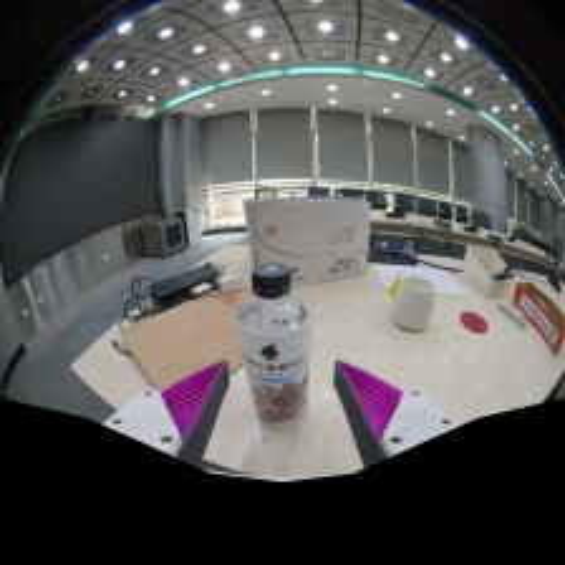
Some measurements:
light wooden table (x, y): column 442, row 374
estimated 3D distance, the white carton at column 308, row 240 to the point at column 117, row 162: 3.81 meters.
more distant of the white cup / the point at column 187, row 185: The point at column 187, row 185.
